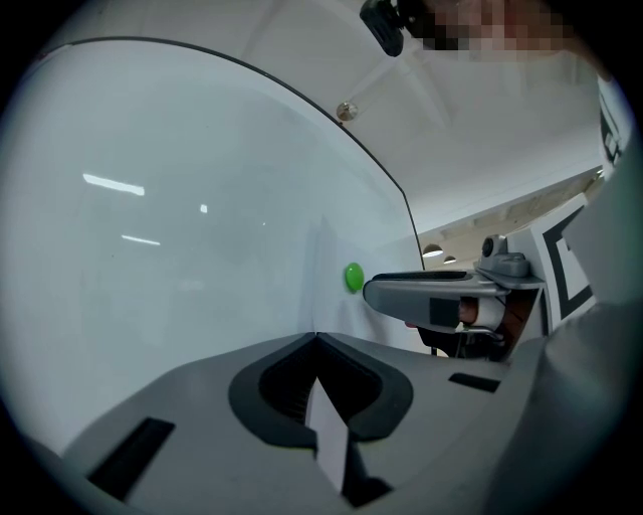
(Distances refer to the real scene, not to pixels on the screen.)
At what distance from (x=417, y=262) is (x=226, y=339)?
459 mm

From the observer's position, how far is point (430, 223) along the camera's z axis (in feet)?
7.043

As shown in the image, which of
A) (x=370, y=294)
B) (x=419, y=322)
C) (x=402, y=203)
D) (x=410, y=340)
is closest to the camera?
(x=419, y=322)

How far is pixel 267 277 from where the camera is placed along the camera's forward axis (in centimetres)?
9.9

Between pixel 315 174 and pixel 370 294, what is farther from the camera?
pixel 315 174

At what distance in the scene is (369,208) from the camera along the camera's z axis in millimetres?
242

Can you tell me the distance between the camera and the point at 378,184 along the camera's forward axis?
0.323 meters

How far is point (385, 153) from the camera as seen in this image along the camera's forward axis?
7.058ft

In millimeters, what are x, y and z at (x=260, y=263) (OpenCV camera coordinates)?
(-41, 4, 98)

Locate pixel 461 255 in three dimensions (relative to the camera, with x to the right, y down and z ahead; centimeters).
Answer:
(378.0, -2.8, 324.4)

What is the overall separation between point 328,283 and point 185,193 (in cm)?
12.8

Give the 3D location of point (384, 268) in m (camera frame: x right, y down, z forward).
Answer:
(0.097, 0.017, 0.224)

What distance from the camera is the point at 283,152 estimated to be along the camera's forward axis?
139 mm

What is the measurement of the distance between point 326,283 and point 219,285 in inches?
3.33

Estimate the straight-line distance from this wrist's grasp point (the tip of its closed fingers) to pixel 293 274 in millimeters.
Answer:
50

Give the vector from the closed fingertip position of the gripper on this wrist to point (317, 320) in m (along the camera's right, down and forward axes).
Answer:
(-0.011, -0.002, 0.008)

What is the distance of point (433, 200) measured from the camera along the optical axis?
2.117 metres

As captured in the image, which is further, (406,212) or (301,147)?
(406,212)

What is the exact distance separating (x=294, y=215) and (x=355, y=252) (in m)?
0.086

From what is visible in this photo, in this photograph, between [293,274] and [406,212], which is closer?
[293,274]

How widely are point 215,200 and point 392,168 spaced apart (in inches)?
117.95

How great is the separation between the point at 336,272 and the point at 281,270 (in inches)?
2.28

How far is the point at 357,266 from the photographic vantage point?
0.527ft

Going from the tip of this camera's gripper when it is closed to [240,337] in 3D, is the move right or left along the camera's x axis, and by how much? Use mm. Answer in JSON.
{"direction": "left", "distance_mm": 55}

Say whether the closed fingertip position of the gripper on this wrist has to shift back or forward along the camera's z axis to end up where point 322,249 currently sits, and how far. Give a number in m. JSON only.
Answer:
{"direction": "forward", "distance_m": 0.031}

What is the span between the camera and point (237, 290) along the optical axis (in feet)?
0.274

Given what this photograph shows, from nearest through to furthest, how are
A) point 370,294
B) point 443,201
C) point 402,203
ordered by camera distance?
point 370,294
point 402,203
point 443,201
